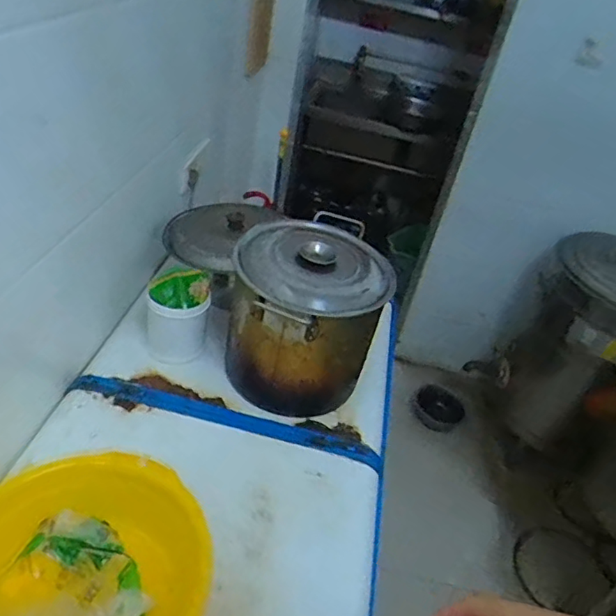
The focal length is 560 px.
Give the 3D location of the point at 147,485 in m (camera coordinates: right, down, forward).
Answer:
(-0.212, 0.234, 0.733)

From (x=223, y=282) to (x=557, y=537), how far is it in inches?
55.78

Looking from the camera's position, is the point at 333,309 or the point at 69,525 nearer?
the point at 69,525

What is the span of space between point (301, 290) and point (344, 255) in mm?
145

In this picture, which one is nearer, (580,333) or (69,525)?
(69,525)

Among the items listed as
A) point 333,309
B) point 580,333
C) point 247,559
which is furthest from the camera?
point 580,333

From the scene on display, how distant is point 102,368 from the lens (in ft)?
3.29

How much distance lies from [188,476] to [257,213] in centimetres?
57.5

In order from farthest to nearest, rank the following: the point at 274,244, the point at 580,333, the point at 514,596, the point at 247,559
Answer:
the point at 580,333, the point at 514,596, the point at 274,244, the point at 247,559

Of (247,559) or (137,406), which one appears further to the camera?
(137,406)

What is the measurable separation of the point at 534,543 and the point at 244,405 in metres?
1.25

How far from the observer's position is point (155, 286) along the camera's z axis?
3.135 ft

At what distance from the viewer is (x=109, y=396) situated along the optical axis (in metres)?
0.93

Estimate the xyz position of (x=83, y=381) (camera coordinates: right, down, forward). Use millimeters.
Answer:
(-381, 125, 945)

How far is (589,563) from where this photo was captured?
1.75m

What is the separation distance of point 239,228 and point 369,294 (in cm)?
33.0

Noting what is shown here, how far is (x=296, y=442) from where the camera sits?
36.79 inches

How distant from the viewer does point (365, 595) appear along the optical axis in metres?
0.78

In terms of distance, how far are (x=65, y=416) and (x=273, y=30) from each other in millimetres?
1418

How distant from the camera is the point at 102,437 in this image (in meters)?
0.87

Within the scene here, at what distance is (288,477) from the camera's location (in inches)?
34.64

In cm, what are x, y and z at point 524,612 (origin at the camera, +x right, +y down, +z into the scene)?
(20.4, 28.7, 52.3)

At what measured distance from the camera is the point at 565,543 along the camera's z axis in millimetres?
1778
